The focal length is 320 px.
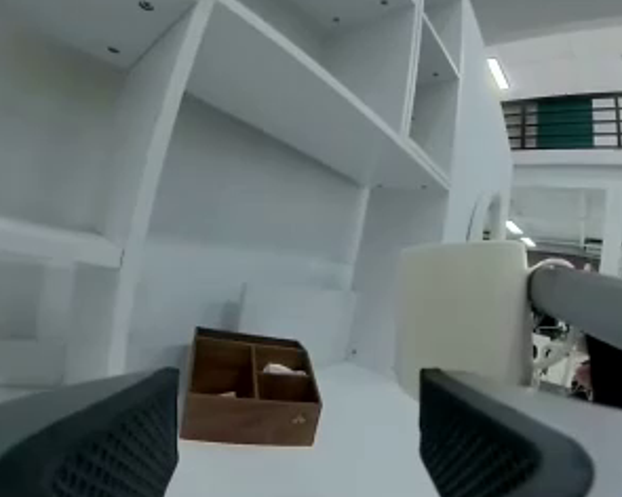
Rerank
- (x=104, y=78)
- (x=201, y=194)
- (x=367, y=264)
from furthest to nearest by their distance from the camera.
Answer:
(x=367, y=264), (x=201, y=194), (x=104, y=78)

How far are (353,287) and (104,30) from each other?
32.35 inches

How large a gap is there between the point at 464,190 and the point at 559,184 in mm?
3458

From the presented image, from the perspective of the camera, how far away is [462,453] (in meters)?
0.068

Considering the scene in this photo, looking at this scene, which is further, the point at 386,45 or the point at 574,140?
the point at 574,140

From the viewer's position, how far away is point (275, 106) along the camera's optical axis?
1.575 feet

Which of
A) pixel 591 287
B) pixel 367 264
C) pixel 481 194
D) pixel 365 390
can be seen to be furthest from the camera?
pixel 481 194

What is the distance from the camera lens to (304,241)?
773mm

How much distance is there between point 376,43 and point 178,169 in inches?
19.10

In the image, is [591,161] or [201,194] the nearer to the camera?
[201,194]

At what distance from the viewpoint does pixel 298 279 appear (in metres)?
0.776

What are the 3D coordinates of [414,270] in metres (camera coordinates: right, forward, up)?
(0.062, 0.186, -0.014)

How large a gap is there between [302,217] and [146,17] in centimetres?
54.7

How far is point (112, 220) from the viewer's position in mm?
267

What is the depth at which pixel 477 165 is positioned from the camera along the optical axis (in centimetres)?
154.5

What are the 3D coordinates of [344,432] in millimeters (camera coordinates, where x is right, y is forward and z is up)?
(58, 503, -312)

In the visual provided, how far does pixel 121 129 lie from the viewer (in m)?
0.327

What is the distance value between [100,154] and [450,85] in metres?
0.844

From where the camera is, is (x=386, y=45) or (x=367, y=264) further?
(x=367, y=264)

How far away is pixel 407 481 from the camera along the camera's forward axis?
1.268ft

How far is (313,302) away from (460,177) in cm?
103.7

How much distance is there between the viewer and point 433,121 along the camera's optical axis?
79.4cm

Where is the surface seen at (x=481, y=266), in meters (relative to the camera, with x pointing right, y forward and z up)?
(0.094, 0.164, -0.011)
